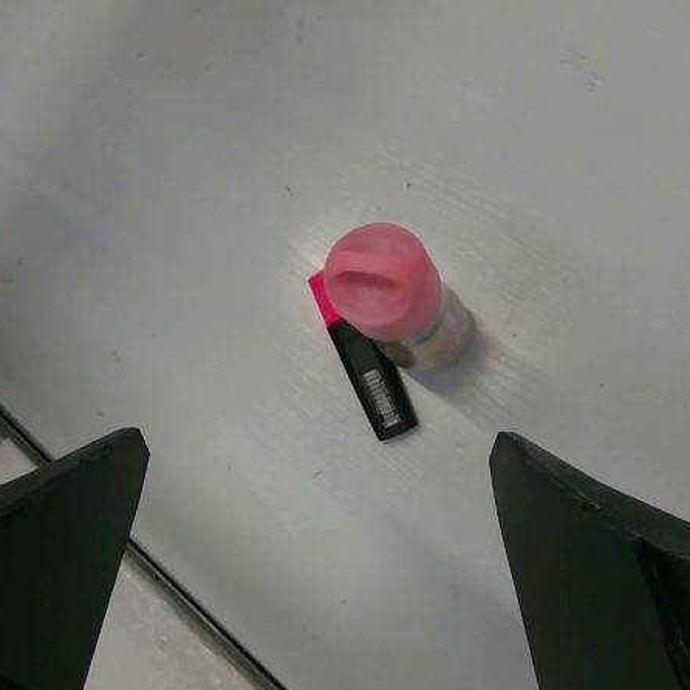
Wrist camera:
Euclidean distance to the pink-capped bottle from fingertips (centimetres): 9
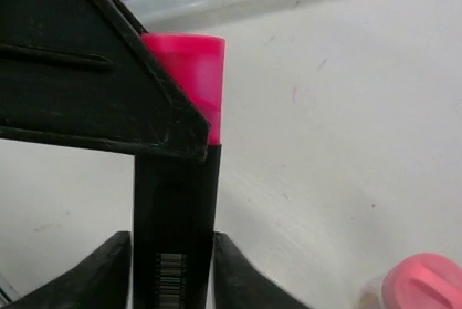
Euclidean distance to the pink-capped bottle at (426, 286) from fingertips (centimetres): 17
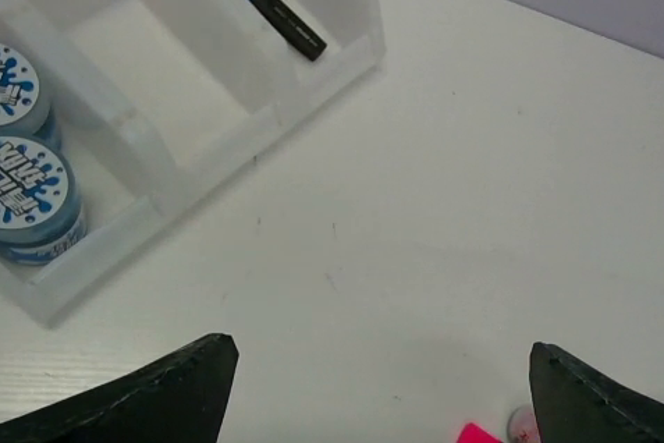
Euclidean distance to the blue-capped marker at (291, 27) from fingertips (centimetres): 43
